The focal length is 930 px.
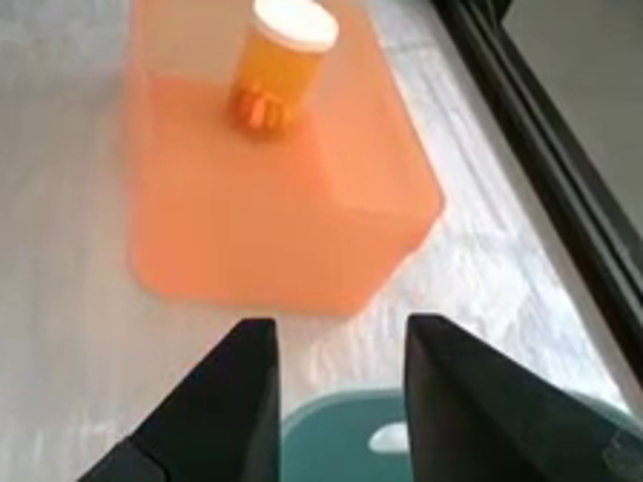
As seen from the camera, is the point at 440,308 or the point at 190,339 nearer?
the point at 190,339

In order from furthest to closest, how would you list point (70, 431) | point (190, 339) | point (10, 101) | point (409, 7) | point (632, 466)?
point (409, 7) > point (10, 101) > point (190, 339) > point (70, 431) > point (632, 466)

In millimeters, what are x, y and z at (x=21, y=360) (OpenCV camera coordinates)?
(-112, 44, 346)

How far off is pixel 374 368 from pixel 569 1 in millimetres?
2673

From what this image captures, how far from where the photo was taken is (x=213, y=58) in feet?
1.653

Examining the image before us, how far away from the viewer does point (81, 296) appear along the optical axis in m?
0.377

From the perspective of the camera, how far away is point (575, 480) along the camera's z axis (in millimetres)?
71

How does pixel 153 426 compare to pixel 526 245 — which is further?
pixel 526 245

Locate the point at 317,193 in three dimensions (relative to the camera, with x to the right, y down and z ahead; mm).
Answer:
(-3, -24, 472)

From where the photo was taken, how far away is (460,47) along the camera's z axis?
643 mm

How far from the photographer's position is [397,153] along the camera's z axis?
43.0 centimetres

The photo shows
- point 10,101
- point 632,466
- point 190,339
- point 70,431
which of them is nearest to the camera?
point 632,466

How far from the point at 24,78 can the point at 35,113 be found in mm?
26

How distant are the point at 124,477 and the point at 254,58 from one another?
418 millimetres

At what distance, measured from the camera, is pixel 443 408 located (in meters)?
0.094

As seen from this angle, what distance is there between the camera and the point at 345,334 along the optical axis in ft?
1.358

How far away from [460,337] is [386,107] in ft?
1.159

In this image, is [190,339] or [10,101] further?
[10,101]

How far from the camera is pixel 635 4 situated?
301.0cm

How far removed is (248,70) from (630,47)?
2.507 meters

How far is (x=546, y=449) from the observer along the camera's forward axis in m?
0.076

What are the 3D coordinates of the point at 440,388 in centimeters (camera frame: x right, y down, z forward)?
(1.2, 1.5, 9.5)
